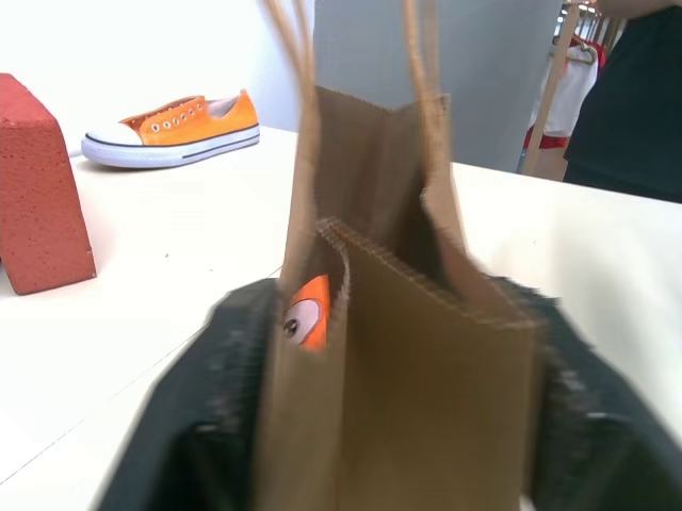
Input: the point at (x=580, y=154) or the point at (x=115, y=404) nearer to camera
Tell me briefly.
Output: Pretty sure it's the point at (x=115, y=404).
Input: the point at (x=643, y=328) or the point at (x=15, y=355) nearer to camera
Tell me briefly.
Output: Pretty sure it's the point at (x=15, y=355).
Input: the point at (x=9, y=425) or the point at (x=207, y=135) nearer to camera
Tell me briefly.
Output: Pretty sure it's the point at (x=9, y=425).
Input: Estimate how far from the lens the point at (x=6, y=77) is. Tell me briefly.
Output: About 14.0 inches from the camera.
Input: need distance the point at (x=115, y=404) to the point at (x=207, y=135)
Tell me briefly.
Output: 17.1 inches
